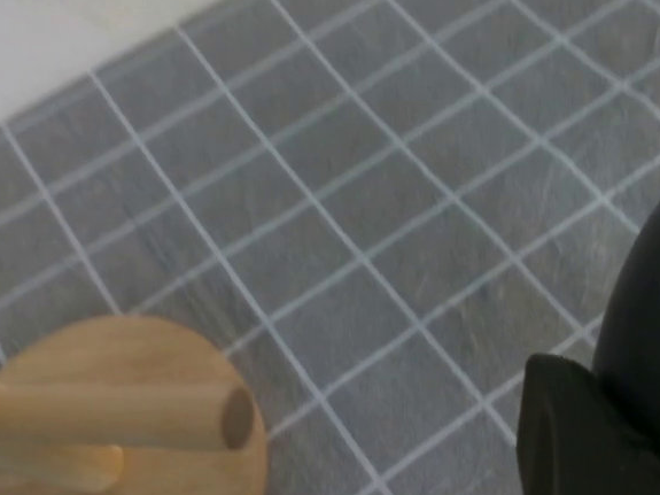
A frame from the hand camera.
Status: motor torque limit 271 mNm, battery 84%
### From the camera, how far is the surface at column 175, row 184? Tell me briefly.
I'd say 12.5 inches.

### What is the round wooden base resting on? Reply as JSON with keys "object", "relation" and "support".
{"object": "round wooden base", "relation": "on", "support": "grey tiled surface"}

### whats closer to the camera the surface at column 537, row 86 or the point located at column 116, row 415
Answer in a sentence.
The point located at column 116, row 415 is the nearer one.

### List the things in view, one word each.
tiles, stand, gripper

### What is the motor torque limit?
The motor torque limit is 271 mNm.

### Please identify which of the surface at column 87, row 428 and the surface at column 20, row 339 is nearest the camera. Tell me briefly.
The surface at column 87, row 428 is closer.

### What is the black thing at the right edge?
It looks like part of the gripper holding or carrying the camera.

